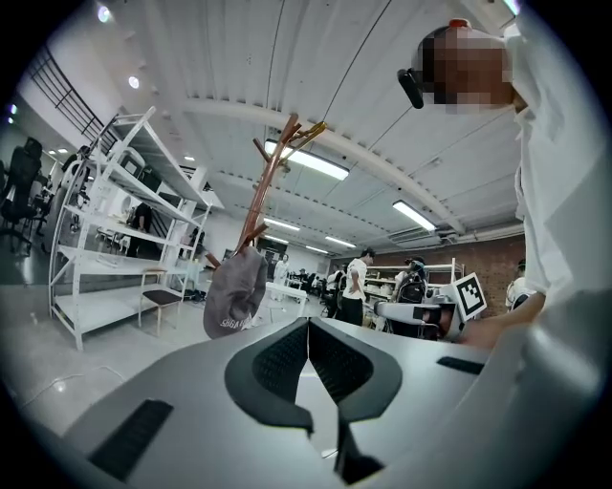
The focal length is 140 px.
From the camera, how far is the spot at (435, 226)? Roughly 2.30m from the viewpoint.
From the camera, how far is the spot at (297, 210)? Roughly 4.11m from the viewpoint.
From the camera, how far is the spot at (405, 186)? Roughly 1.93m from the viewpoint.
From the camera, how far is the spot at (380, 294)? Roughly 3.86m from the viewpoint.
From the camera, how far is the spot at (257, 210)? Roughly 0.41m from the viewpoint.
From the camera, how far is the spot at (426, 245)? Roughly 3.50m from the viewpoint.
